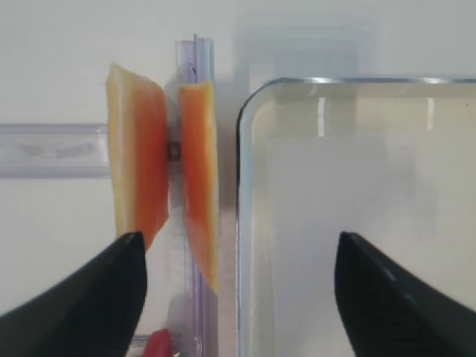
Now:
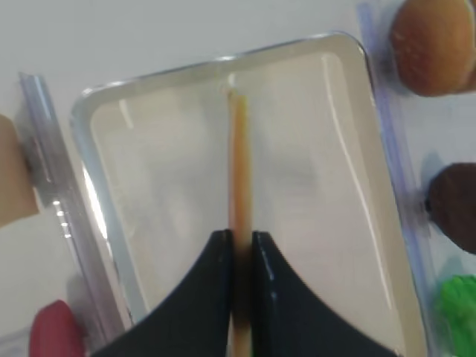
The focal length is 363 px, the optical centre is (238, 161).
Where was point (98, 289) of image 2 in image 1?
[205, 316]
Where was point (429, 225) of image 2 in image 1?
out of view
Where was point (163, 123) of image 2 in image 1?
[343, 139]
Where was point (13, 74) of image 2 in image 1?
[180, 29]
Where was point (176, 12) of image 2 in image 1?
out of view
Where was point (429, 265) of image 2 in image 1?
out of view
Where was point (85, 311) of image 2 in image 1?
[184, 335]
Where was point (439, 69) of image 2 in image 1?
out of view
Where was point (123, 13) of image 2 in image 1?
out of view
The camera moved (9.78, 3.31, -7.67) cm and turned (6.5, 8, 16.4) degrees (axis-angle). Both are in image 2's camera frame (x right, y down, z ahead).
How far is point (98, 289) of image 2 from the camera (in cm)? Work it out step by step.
In image 1: (205, 316)
Lens distortion: small
Corrected for the turn = (205, 316) rotated by (-6.5, -8, -16.4) degrees = (205, 380)
Disparity in x = 205 − 98 = 107 px
Pixels from centre = 205 − 238 = -33 px
Depth = (focal length × move right − pixels from centre × move ahead) ÷ disparity = (363 × 9.78 − (-33) × (-7.67)) ÷ 107 = (3550.14 − 253.11) ÷ 107 = 3297.03 ÷ 107 = 30.8 cm
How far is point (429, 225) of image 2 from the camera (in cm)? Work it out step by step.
In image 1: out of view, so can't triangulate
Estimated depth ≈ 37.1 cm
